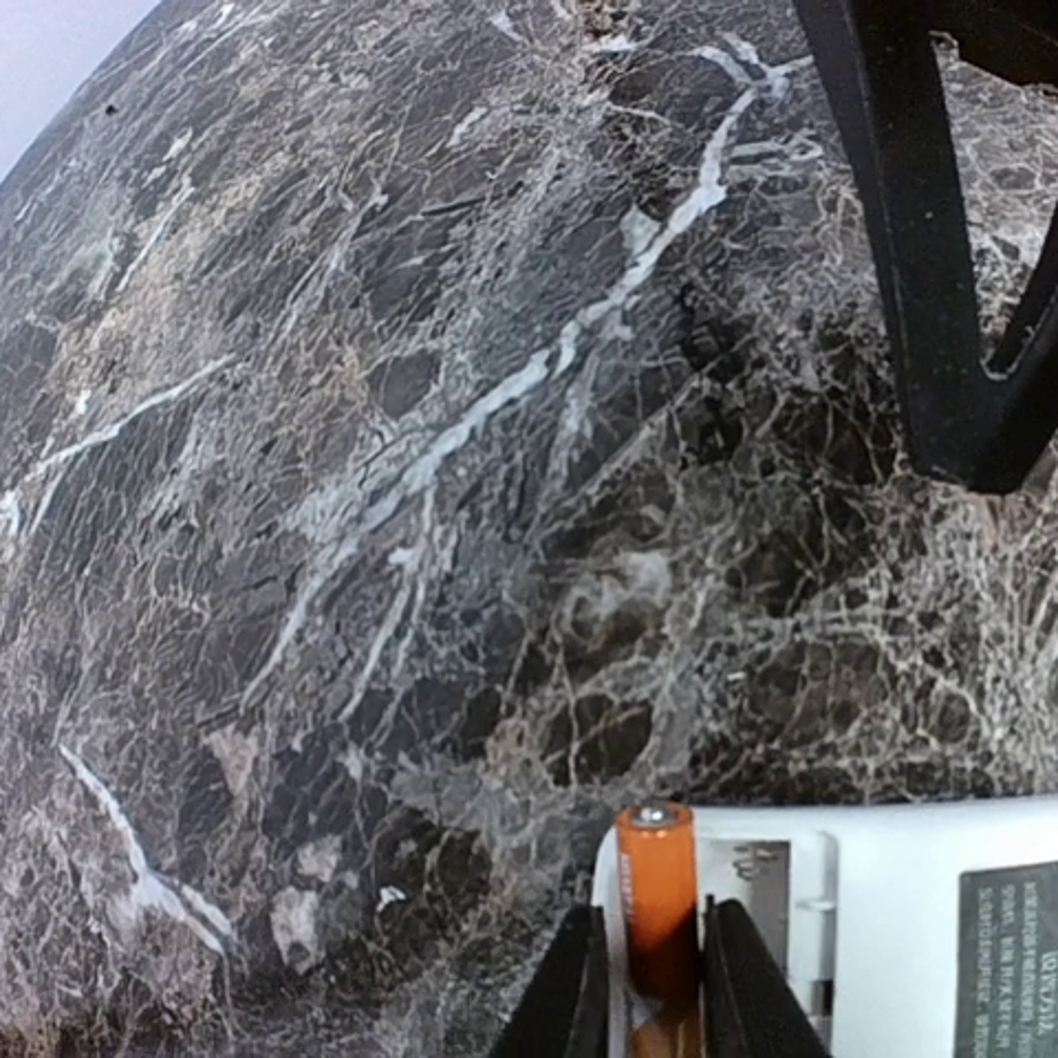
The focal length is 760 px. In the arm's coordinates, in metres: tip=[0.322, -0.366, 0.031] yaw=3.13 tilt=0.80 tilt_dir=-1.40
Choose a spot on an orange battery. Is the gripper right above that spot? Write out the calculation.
Orange battery: at (653, 832)
Going straight down, the gripper lands at: (675, 914)
Error right in the image ≈ 0.002 m
Error up in the image ≈ 0.014 m
Image right, in the arm's axes = (cos(yaw), sin(yaw)) = (cos(3.13), sin(3.13)) = (-1.000, 0.012)
Image up, in the arm's axes = (-sin(yaw), cos(yaw)) = (-0.012, -1.000)
Move = error right × image right + error up × image up = 0.002 × (-1.000, 0.012) + 0.014 × (-0.012, -1.000) = (-0.002, -0.014) m
New position = tip + move = (0.322, -0.366) + (-0.002, -0.014) = (0.320, -0.380) m
Distance to move = √((-0.002)² + (-0.014)²) = 0.014 m
Lined up (within 0.02 m)? 0.014 < 0.02, so yes
